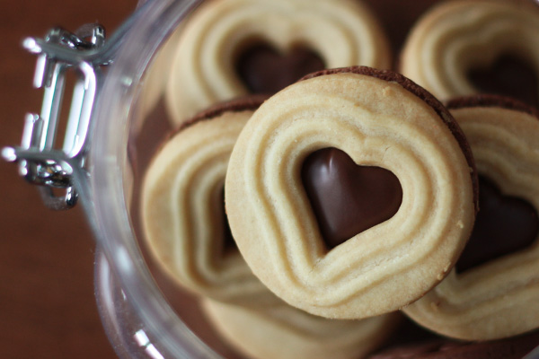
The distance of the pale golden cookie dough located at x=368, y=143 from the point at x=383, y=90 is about 1 cm.
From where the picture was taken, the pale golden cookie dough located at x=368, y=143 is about 17 cm away.
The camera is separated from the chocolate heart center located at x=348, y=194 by 17 cm.
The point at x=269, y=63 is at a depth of 22 cm.
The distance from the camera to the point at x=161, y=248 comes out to 20 cm.
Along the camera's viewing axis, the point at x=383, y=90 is 17 cm out.
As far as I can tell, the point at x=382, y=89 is 17 cm from the camera.
